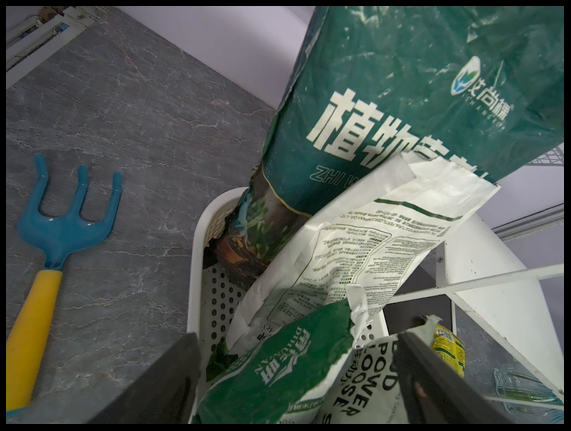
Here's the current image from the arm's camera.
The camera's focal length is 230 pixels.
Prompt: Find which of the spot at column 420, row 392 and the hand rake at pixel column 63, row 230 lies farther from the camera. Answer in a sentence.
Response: The hand rake at pixel column 63, row 230 lies farther out.

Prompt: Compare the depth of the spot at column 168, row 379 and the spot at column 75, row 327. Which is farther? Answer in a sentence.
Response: The spot at column 75, row 327 is further away.

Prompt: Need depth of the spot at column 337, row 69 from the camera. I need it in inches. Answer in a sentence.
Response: The camera is 4.2 inches from the spot at column 337, row 69.

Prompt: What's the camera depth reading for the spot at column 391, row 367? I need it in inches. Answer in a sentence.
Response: It's about 5.8 inches away.

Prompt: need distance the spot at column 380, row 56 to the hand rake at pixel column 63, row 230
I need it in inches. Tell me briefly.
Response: roughly 12.5 inches

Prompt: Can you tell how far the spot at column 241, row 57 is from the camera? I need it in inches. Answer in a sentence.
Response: I'd estimate 17.4 inches.

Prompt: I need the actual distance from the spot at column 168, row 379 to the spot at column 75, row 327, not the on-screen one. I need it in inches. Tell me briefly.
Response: Around 9.1 inches, point to point.

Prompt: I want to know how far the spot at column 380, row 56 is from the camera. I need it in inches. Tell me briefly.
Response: About 4.1 inches.

